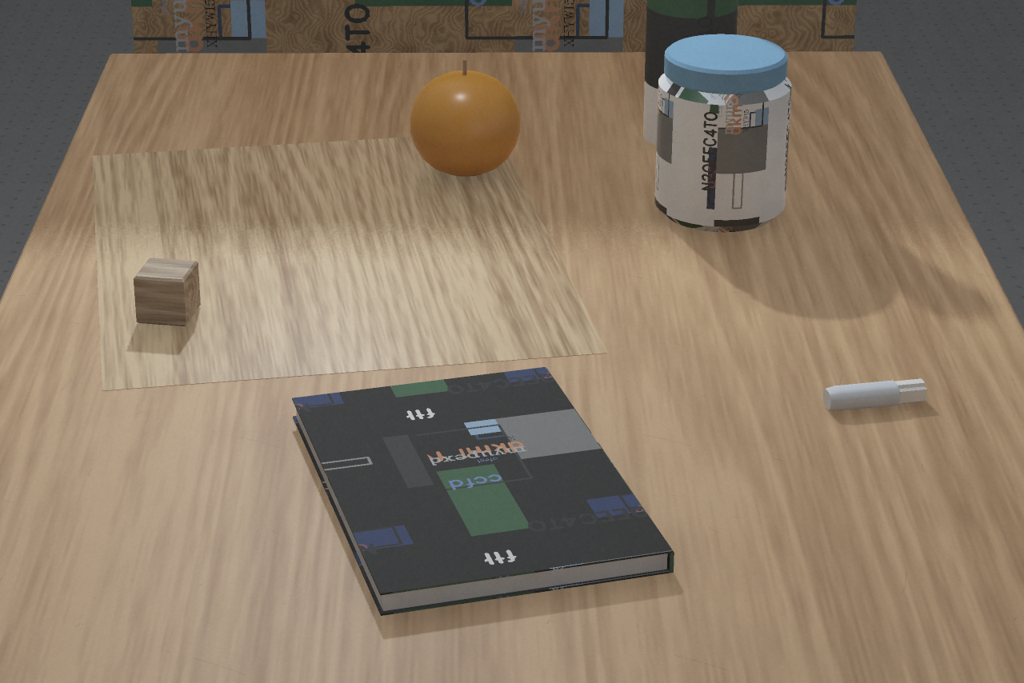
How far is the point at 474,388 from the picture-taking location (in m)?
1.202

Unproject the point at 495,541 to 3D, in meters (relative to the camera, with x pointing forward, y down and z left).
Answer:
(1.059, 0.091, 0.007)

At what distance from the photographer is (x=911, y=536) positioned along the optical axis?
108.7 centimetres

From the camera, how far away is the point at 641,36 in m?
1.935

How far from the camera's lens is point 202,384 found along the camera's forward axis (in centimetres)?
123.1

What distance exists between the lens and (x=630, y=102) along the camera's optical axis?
64.55 inches

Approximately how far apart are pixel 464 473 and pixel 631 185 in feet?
1.382

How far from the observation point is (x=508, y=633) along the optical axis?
1010mm

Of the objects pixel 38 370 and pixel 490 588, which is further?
pixel 38 370

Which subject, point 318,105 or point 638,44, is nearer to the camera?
point 318,105

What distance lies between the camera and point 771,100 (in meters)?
1.391

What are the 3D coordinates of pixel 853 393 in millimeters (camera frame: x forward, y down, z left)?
(1200, 27, -176)

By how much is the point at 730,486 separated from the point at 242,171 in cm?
51.0

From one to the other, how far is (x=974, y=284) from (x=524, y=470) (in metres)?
0.364

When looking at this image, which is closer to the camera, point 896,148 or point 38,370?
point 38,370

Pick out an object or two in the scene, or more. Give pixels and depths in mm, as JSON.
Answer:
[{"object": "plug", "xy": [874, 394], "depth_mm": 1201}, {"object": "jar", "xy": [722, 133], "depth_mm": 1390}]

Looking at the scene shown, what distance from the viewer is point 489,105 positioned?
57.93 inches

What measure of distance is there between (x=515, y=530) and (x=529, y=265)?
33.4 cm
